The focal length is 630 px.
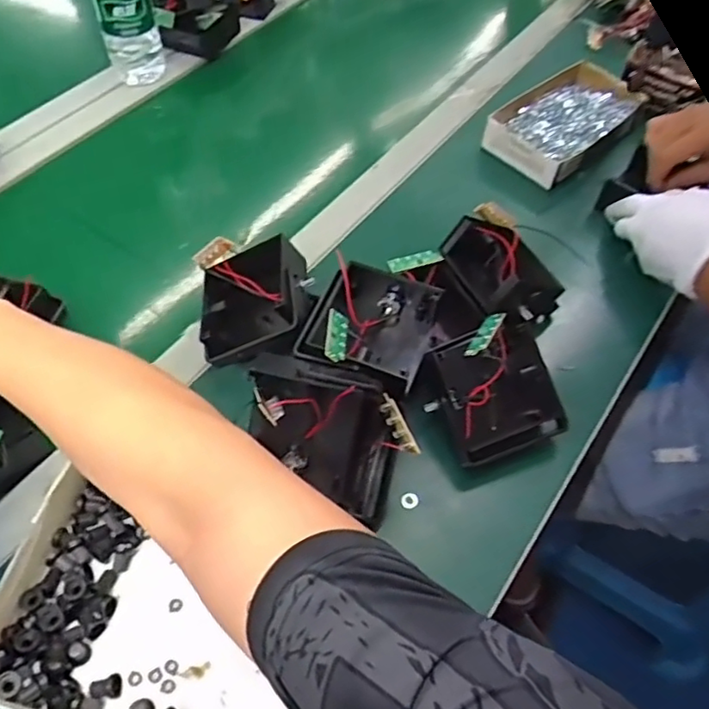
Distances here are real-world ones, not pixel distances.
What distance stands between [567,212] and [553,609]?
2.413ft

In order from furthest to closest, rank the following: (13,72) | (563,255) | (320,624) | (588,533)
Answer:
(588,533) > (13,72) > (563,255) > (320,624)

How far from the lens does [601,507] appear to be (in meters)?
0.73

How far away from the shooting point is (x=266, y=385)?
45.1 cm

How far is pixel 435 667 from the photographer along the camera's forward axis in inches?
9.54

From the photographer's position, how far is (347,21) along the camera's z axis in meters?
1.01

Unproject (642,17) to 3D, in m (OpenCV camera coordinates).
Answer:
(0.370, -0.433, 0.808)

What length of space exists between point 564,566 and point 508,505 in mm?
580

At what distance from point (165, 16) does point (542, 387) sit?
0.65 meters

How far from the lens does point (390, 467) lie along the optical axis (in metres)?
0.48

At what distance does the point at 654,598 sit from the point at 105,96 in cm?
106.3

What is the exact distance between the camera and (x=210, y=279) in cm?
55.8

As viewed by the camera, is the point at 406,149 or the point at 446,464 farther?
the point at 406,149

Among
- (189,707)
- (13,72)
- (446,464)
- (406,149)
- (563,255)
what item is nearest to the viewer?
(189,707)

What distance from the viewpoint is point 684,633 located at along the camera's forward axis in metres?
1.03

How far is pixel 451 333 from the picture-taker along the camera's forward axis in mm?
582

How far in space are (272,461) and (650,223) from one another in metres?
0.40

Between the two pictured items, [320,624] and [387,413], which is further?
[387,413]

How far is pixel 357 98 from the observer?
3.486 ft

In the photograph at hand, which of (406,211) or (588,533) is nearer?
(406,211)

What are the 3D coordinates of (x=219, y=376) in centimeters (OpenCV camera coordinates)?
(-11.6, 1.9, 54.1)

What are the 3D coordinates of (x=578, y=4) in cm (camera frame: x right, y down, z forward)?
(31.2, -48.8, 87.5)

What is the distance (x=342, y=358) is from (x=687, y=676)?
103.9 cm
